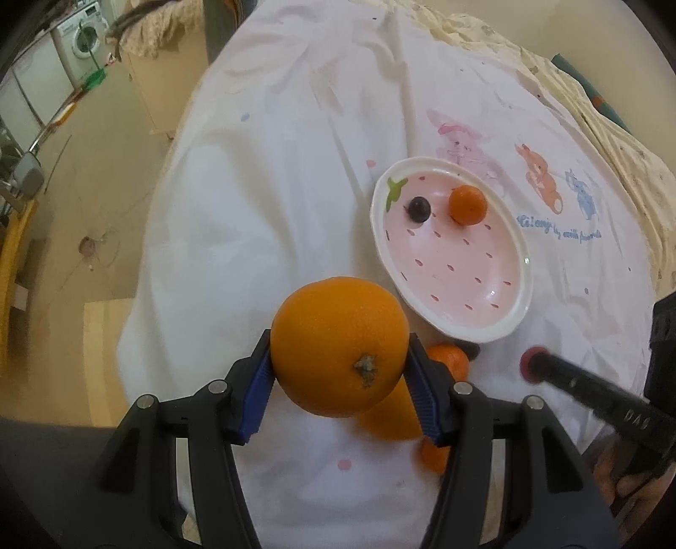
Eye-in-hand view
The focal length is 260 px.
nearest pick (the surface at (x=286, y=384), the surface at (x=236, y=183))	surface at (x=286, y=384)
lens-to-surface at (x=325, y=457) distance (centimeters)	15
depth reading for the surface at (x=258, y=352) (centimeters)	9
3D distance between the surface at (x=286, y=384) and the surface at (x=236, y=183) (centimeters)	17
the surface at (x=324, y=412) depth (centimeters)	9
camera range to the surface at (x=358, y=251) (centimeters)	21
